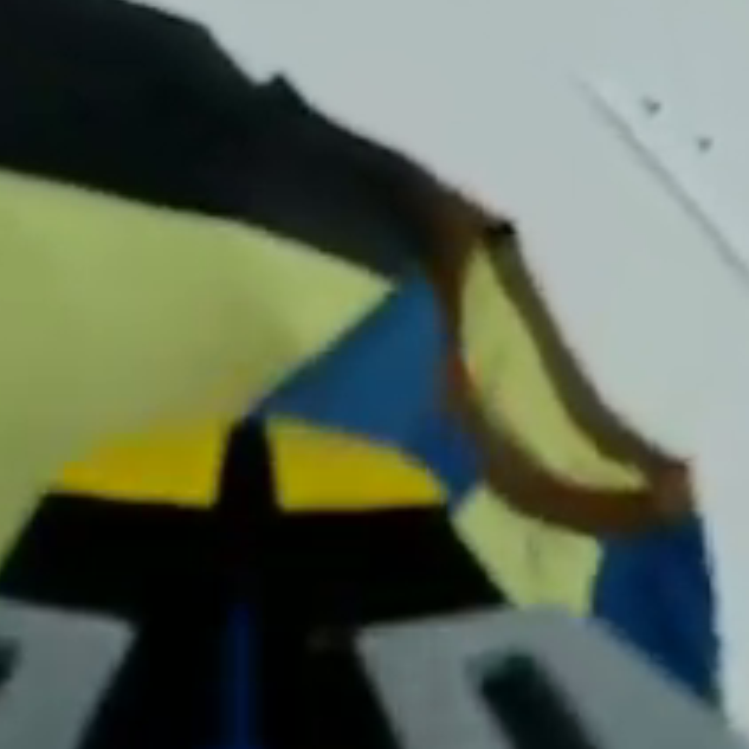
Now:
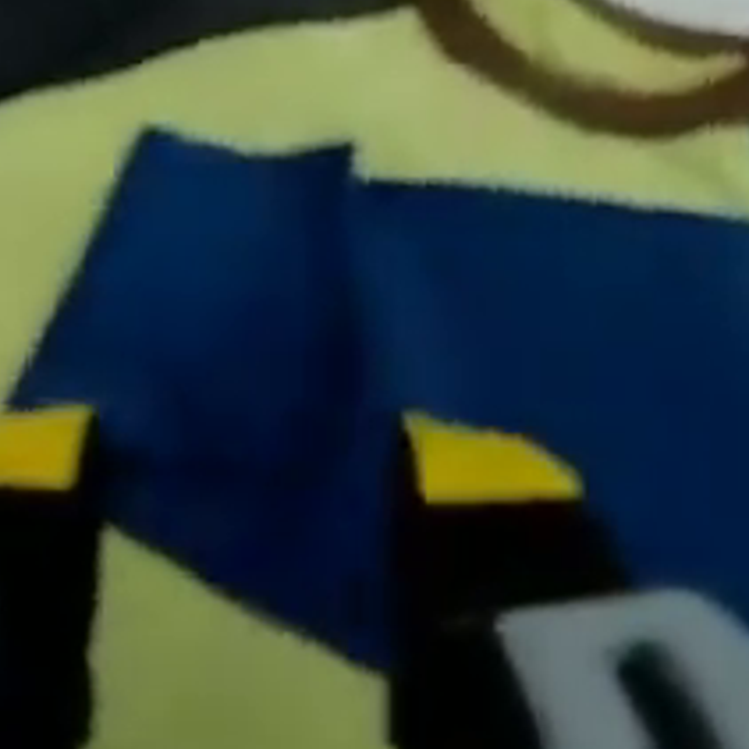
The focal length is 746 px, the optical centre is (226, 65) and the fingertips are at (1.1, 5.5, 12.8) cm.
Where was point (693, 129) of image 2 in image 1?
[556, 520]
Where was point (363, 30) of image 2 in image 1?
[360, 283]
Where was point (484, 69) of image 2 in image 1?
[438, 376]
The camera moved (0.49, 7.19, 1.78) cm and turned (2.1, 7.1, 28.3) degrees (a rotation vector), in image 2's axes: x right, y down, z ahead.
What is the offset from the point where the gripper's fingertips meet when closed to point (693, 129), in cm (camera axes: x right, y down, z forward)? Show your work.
Same point in image 1: (556, 520)
Lens distortion: too large to triangulate
Depth: about 18.3 cm
Right of the camera: about 13.4 cm
Down from the camera: about 1.8 cm
From the fingertips = (right, down, depth) - fingertips = (13.4, 1.8, 18.3) - (1.1, 5.5, 12.8) = (12.3, -3.7, 5.5) cm
Would closing now pinch that exact spot? no
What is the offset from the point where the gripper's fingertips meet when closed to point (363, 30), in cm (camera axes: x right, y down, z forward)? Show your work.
Same point in image 1: (360, 283)
Lens distortion: small
Corrected for the turn = (360, 283) rotated by (-2.1, -7.1, -28.3) degrees = (363, 240)
Shift in y = 240 - 30 = 210 px
Pixels from centre = 240 - 65 = 175 px
Depth = (focal length * move down - pixels from centre * move ahead) / shift = (746 * 7.19 - 175 * 1.78) / 210 = (5363.74 - 311.5) / 210 = 5052.24 / 210 = 24.1 cm
Right of the camera = (x - centre x) * depth / focal length = (363 - 226) * 24.1 / 746 = 4.4 cm
Down from the camera = (y - centre y) * depth / focal length = (30 - 65) * 24.1 / 746 = -1.1 cm
From the fingertips = (right, down, depth) - fingertips = (4.4, -1.1, 24.1) - (1.1, 5.5, 12.8) = (3.3, -6.6, 11.3) cm
Would closing now pinch that exact spot? no
